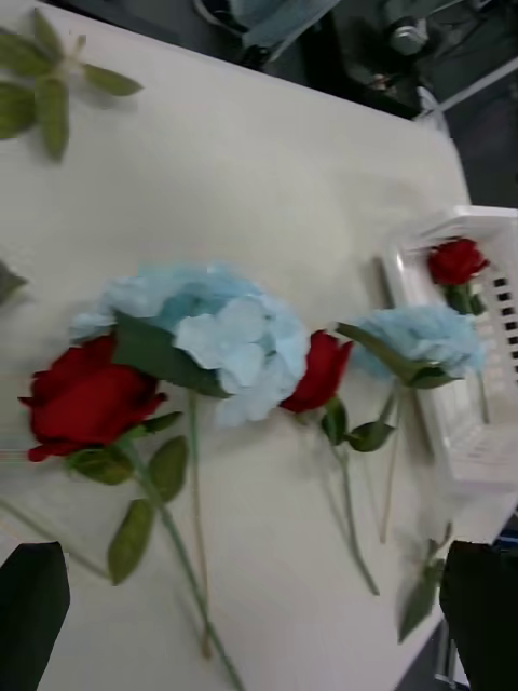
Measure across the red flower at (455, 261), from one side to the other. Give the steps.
Real size ≈ 6.8 cm
Edge pixels: (447, 243), (466, 282)
Size in the image = √((466 − 447)² + (282 − 243)²) = 43 px
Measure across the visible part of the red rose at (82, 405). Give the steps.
Real size ≈ 5.8 cm
Edge pixels: (53, 364), (109, 443)
Size in the image = √((109 − 53)² + (443 − 364)²) = 97 px
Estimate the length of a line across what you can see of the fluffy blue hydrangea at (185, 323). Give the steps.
Real size ≈ 15.7 cm
Edge pixels: (113, 281), (295, 388)
Size in the image = √((295 − 113)² + (388 − 281)²) = 211 px
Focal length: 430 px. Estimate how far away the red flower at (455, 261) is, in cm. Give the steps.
Distance = focal length × real size ÷ size in the image = 430 × 6.8 ÷ 43 = 68.0 cm
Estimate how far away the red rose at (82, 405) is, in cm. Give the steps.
Distance = focal length × real size ÷ size in the image = 430 × 5.8 ÷ 97 = 25.7 cm
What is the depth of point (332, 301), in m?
0.511
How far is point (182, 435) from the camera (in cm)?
33.0
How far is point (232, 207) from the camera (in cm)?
42.8
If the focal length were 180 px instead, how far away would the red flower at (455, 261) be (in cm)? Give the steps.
Distance = focal length × real size ÷ size in the image = 180 × 6.8 ÷ 43 = 28.5 cm
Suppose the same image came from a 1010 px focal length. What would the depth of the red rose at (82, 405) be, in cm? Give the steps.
Distance = focal length × real size ÷ size in the image = 1010 × 5.8 ÷ 97 = 60.4 cm
